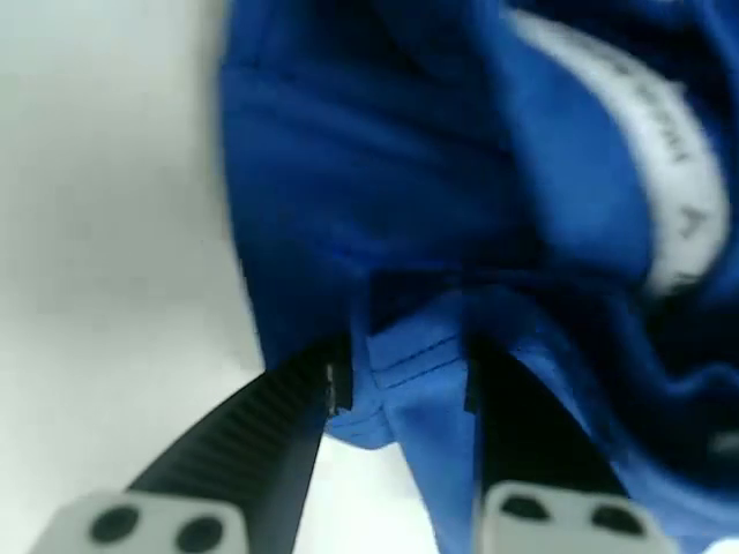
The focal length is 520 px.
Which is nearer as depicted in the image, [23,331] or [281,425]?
[281,425]

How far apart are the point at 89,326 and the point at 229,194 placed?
5.0 cm

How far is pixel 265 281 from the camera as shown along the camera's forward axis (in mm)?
130

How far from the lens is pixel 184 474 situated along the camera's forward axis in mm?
84

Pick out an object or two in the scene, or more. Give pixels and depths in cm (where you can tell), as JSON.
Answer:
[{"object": "stitched hem", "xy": [410, 346], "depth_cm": 12.6}, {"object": "white strip", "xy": [681, 186]}, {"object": "shirt", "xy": [382, 230], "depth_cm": 12.4}]

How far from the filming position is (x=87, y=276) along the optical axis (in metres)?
0.127

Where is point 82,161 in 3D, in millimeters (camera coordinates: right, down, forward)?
(-67, -26, 117)

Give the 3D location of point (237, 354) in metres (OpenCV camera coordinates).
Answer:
(-0.039, 0.021, 0.140)

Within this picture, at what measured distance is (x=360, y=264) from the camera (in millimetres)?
128

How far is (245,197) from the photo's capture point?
122 millimetres

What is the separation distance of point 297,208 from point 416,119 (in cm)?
3.4

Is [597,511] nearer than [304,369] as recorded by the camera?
Yes

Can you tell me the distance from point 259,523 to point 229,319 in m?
0.067

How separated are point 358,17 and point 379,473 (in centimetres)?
11.9

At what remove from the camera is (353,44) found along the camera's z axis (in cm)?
11.2

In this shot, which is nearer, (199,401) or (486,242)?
(486,242)

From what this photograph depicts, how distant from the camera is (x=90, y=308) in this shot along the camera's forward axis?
5.11 inches

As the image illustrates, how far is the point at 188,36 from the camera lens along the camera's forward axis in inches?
4.29
